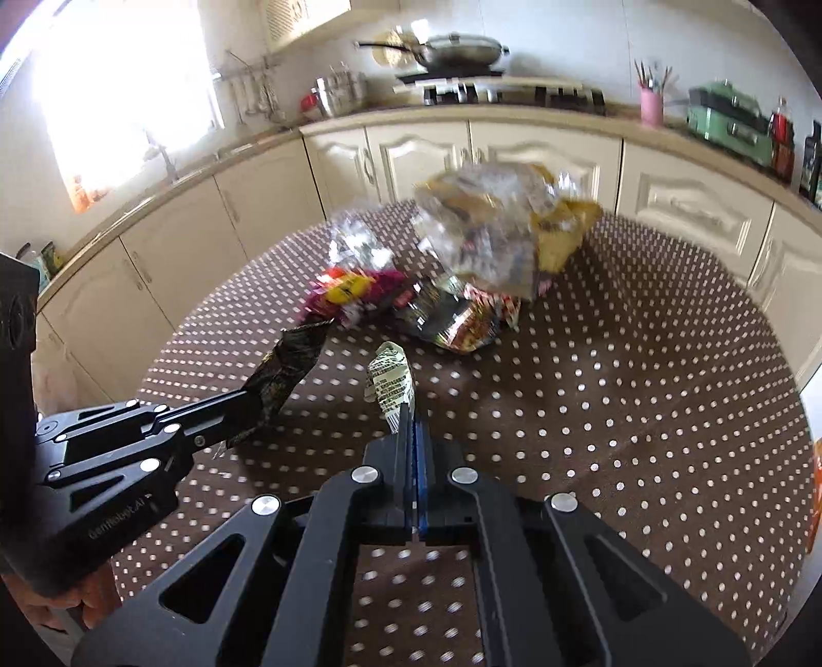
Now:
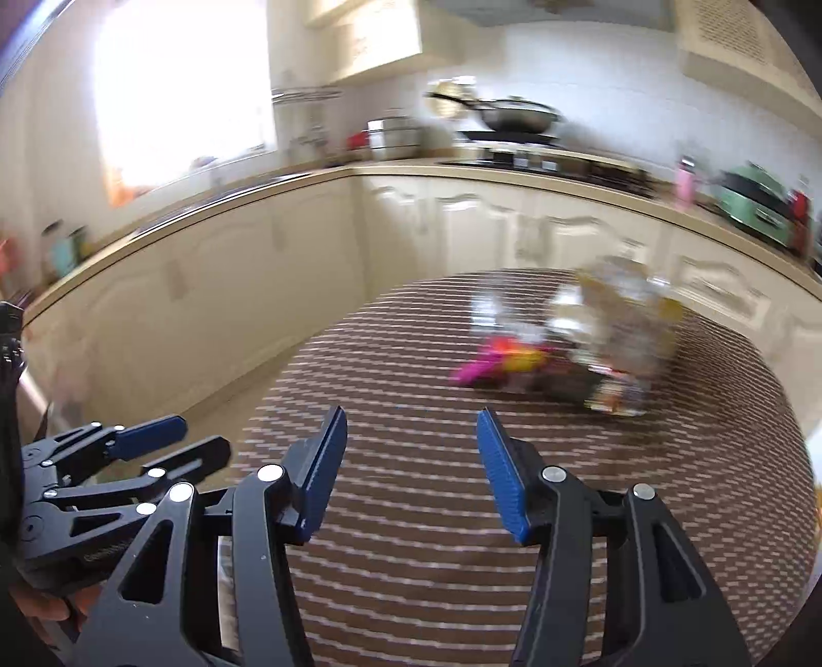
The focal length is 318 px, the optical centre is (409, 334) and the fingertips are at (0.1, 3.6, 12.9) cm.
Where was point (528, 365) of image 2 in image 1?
[347, 293]
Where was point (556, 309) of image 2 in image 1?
[421, 230]
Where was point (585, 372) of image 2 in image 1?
[438, 299]
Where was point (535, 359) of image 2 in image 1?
[353, 286]
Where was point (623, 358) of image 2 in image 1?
[491, 277]
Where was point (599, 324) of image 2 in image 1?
[446, 237]
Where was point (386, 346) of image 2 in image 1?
[254, 296]
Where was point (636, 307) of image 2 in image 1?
[500, 207]
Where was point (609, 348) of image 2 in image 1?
[471, 265]
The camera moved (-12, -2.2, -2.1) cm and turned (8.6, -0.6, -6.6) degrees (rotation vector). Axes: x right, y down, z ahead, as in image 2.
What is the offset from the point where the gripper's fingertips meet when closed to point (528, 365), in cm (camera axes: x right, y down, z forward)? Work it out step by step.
Match in image 1: (347, 293)
Lens distortion: small
Without the rotation = (347, 293) rotated by (-8.6, 0.6, 6.6) degrees = (353, 334)
Parallax in x = 353 - 528 = -175 px
Pixels from centre = 353 - 409 = -56 px
Depth = (focal length * move right - pixels from centre * move ahead) / parallax = (318 * (-12) - (-56) * (-2.1)) / (-175) = (-3816 - 117.6) / (-175) = -3933.6 / (-175) = 22.5 cm
Right of the camera: about 8.9 cm
Down from the camera: about 2.3 cm
From the fingertips = (right, down, depth) - fingertips = (8.9, 2.3, 22.5) - (0.1, 3.6, 12.9) = (8.8, -1.3, 9.6) cm
Would the fingertips close on that exact spot? no
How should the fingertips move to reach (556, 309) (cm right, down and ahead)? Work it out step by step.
Match in image 1: (421, 230)
Lens distortion: too large to triangulate
Depth: about 27.9 cm
Right of the camera: about 14.0 cm
Down from the camera: about -2.3 cm
From the fingertips = (right, down, depth) - fingertips = (14.0, -2.3, 27.9) - (0.1, 3.6, 12.9) = (13.9, -5.9, 15.0) cm
Would the fingertips close on that exact spot? no
